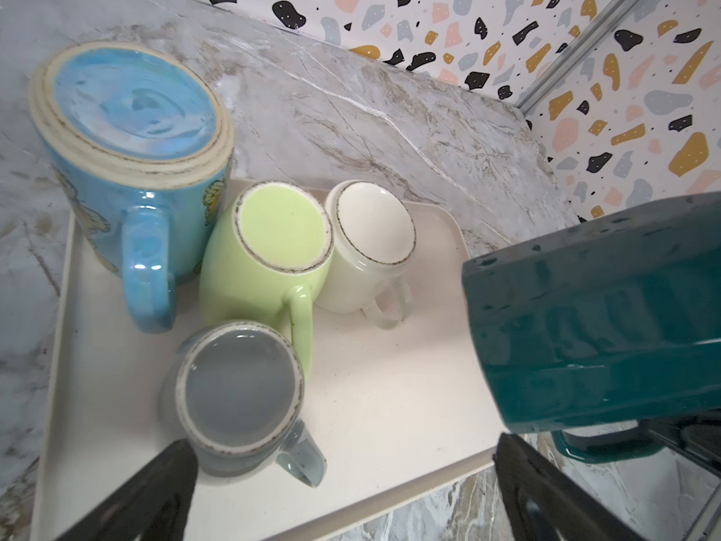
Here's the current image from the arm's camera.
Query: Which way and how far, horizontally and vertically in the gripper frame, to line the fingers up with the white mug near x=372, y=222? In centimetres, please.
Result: It's 1.8 centimetres right and 2.1 centimetres up in the gripper's frame.
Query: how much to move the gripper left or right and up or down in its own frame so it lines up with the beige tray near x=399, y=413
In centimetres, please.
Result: It's 4.6 centimetres right and 13.0 centimetres down.
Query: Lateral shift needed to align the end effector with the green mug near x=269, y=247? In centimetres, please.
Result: Probably 4.0 centimetres left.
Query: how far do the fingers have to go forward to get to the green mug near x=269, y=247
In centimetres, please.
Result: 8.5 centimetres or so.
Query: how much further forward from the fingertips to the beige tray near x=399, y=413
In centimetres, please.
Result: 12.7 centimetres along the approach axis.
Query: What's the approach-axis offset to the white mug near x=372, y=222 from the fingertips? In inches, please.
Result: The white mug near x=372, y=222 is 6.3 inches ahead.
